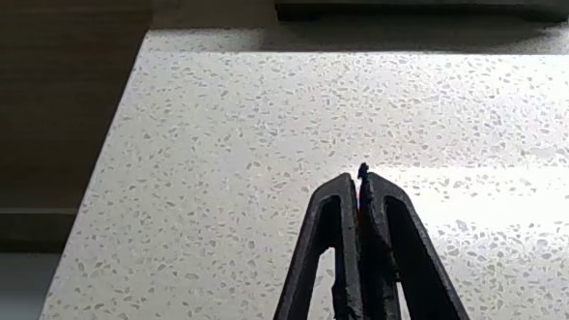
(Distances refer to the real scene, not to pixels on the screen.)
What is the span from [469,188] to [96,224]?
0.698 ft

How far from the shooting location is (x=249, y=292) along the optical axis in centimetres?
31.9

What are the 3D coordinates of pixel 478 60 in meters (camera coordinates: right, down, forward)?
(0.133, -0.067, 0.438)

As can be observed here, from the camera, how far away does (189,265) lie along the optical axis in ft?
1.10

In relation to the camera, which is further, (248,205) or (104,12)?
(104,12)

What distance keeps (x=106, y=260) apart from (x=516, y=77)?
0.28 metres

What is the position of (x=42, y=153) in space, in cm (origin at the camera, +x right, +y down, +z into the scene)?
(-24.4, -0.5, 64.8)

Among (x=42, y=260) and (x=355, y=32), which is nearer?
(x=355, y=32)

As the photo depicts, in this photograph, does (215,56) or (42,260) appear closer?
(215,56)

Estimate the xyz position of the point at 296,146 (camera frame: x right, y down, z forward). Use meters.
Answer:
(0.007, -0.007, 0.390)

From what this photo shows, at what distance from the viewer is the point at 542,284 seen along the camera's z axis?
30.0 centimetres

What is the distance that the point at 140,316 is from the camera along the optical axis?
1.037 ft

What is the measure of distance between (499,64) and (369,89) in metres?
0.09

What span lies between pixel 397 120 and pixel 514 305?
5.76 inches

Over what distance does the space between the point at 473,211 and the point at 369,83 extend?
0.13 meters

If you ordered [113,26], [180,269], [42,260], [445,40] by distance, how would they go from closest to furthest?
[180,269] → [445,40] → [113,26] → [42,260]

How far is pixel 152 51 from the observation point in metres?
0.47

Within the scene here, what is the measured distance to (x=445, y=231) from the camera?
330 mm

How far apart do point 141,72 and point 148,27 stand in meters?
0.09

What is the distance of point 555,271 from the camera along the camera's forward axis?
305mm

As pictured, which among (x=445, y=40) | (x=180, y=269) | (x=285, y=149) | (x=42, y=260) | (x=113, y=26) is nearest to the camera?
(x=180, y=269)

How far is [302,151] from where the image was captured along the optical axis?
1.267ft

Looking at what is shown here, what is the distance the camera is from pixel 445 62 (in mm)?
439
